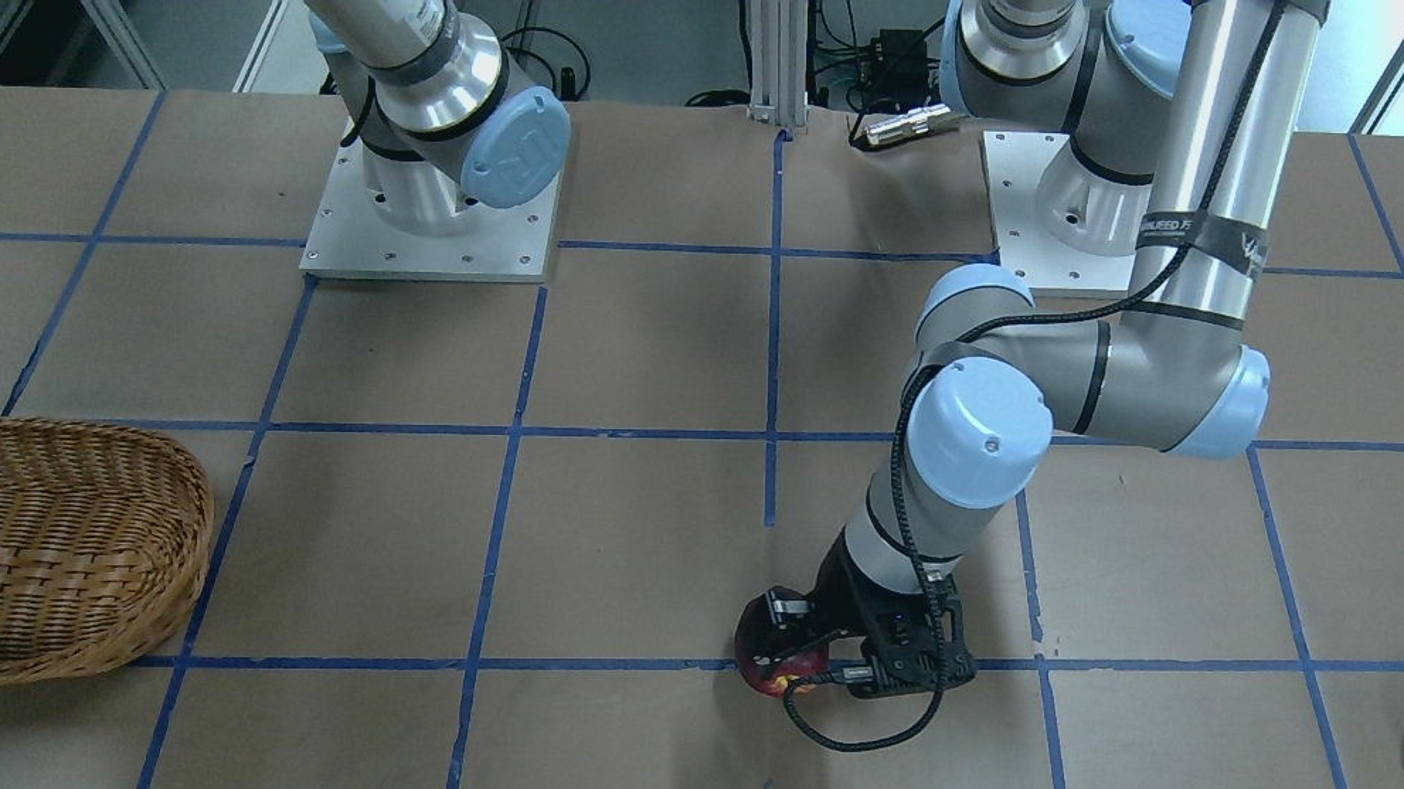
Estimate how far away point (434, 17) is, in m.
0.767
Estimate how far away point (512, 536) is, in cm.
90.4
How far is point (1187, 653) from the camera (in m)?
0.877
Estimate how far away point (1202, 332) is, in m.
0.603
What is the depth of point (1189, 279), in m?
0.607
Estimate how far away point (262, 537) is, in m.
0.895
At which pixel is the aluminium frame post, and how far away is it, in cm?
(779, 29), 109.0 cm
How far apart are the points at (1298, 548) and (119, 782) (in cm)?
102.9
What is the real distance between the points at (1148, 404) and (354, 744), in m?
0.667
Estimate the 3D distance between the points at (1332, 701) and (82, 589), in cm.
107.6
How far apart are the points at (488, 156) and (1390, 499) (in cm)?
90.2
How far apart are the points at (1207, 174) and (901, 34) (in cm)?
194.6
